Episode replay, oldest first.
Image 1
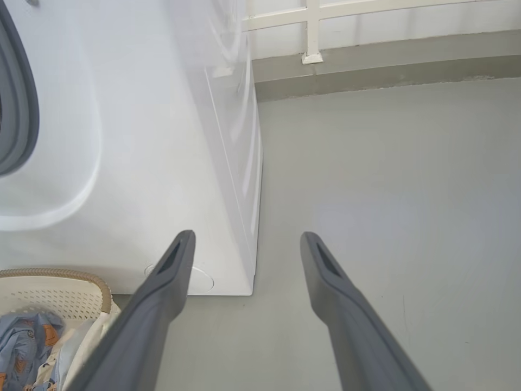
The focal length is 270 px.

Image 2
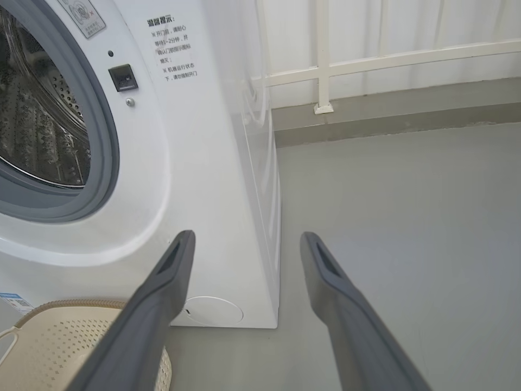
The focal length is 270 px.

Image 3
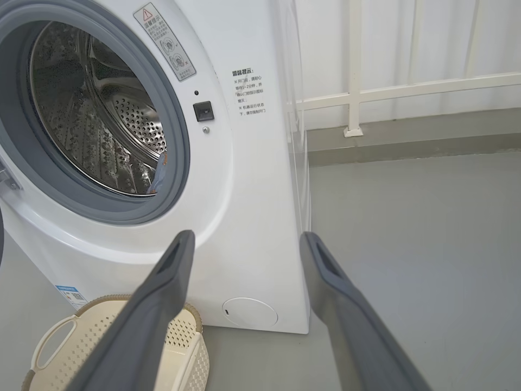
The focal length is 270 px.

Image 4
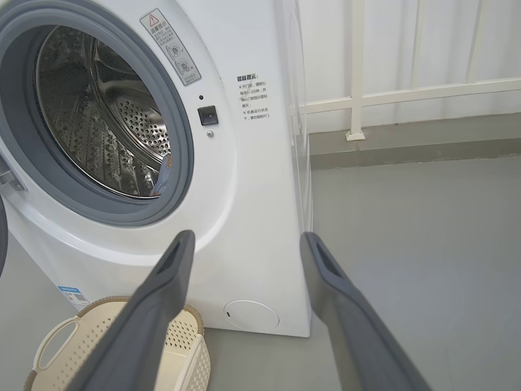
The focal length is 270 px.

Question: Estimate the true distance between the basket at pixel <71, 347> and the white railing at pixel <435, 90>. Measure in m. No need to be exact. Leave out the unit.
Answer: 1.30

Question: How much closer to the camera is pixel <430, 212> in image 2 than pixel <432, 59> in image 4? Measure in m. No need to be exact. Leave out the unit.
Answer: 0.28

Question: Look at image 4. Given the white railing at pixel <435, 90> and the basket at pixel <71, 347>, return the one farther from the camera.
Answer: white railing

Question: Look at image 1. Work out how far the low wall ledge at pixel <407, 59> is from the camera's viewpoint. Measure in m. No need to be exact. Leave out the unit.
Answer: 0.86

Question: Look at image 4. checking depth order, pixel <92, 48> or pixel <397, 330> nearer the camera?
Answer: pixel <397, 330>

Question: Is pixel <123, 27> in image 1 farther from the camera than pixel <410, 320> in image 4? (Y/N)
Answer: N.

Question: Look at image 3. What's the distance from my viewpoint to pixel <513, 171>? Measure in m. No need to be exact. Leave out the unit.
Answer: 0.84

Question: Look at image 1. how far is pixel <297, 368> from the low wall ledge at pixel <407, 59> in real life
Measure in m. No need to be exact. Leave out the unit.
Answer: 0.92

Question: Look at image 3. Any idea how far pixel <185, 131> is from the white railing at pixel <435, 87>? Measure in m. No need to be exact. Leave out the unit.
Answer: 1.01

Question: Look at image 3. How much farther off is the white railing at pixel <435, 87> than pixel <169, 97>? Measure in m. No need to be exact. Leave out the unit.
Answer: 0.66

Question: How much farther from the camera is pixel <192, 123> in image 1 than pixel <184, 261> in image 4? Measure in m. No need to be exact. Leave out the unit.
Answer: 0.13

